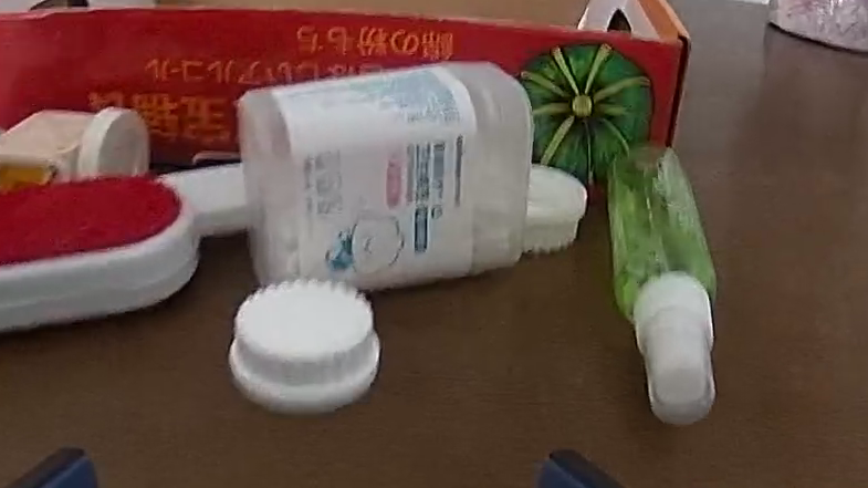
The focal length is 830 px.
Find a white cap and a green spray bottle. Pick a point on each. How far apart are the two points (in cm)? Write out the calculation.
White cap: at (302, 348), depth ≈ 21.3 cm
Green spray bottle: at (663, 260), depth ≈ 22.6 cm
Offset across the image ≈ 10.7 cm
Depth offset = 22.6 − 21.3 = 1.3 cm
Distance = √(offset across the image² + depth offset²) = √(10.7² + 1.3²) = 10.8 cm
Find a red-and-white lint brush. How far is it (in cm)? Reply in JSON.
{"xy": [11, 260], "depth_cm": 23.0}
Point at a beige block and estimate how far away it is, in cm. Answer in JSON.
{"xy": [37, 152], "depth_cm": 28.6}
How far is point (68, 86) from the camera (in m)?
0.330
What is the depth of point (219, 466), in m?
0.197
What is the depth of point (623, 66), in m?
0.281
